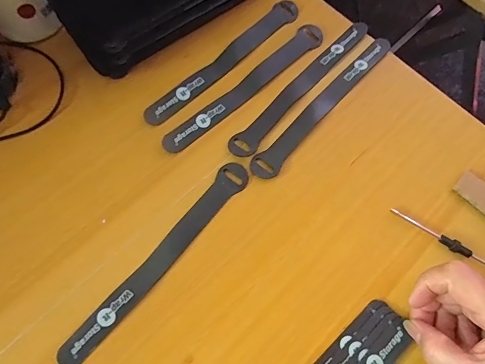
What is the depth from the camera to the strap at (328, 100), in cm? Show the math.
Opposite edges: (256, 176), (389, 43)
Actual span across the line of sight ~ 18.1 cm
Span in pixels = sqrt((389 - 256)**2 + (176 - 43)**2) = 188 px
Focal length ~ 360 px
Depth = focal length * actual span / span in pixels = 360 * 18.1 / 188 = 34.7 cm
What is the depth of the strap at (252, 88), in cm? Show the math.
Opposite edges: (164, 149), (320, 29)
Actual span across the line of sight ~ 19.0 cm
Span in pixels = sqrt((320 - 164)**2 + (149 - 29)**2) = 197 px
Depth = focal length * actual span / span in pixels = 360 * 19.0 / 197 = 34.7 cm
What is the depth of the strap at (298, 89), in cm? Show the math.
Opposite edges: (233, 154), (367, 28)
Actual span across the line of sight ~ 17.8 cm
Span in pixels = sqrt((367 - 233)**2 + (154 - 28)**2) = 184 px
Depth = focal length * actual span / span in pixels = 360 * 17.8 / 184 = 34.8 cm
